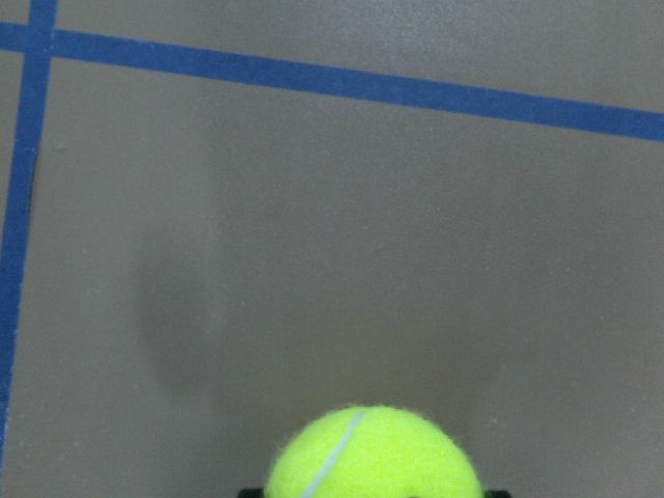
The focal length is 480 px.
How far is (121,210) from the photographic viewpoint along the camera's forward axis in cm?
17.9

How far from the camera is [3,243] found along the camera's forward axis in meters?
0.180

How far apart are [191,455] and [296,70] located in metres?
0.151

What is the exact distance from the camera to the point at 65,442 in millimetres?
184

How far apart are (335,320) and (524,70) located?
116mm

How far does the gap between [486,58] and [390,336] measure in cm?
10.8

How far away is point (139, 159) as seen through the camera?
178 millimetres

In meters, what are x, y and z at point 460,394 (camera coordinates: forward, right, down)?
(0.181, 0.048, 0.056)

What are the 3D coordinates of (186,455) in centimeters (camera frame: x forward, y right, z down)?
(18.3, -5.6, 8.0)

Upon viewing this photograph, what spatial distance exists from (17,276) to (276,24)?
13.5cm

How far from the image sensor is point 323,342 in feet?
0.593

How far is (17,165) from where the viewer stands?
0.178 meters

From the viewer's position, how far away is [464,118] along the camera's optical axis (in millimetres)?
176

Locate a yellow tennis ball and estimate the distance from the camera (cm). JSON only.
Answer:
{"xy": [372, 457], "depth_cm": 14.2}

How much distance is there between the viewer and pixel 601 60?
0.573 feet
